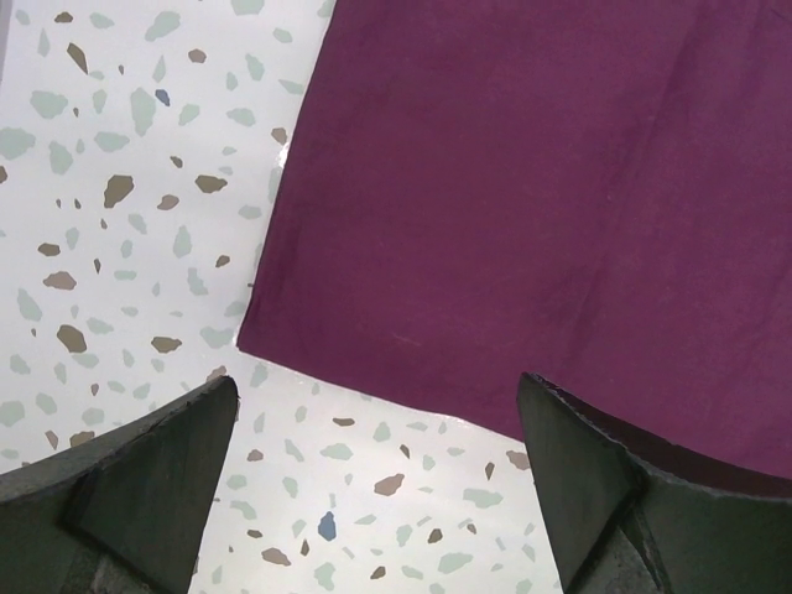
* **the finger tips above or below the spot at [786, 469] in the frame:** Above
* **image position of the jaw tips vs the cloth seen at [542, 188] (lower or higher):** Lower
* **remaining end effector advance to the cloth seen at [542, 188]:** 160 millimeters
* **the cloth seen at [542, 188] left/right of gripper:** Right
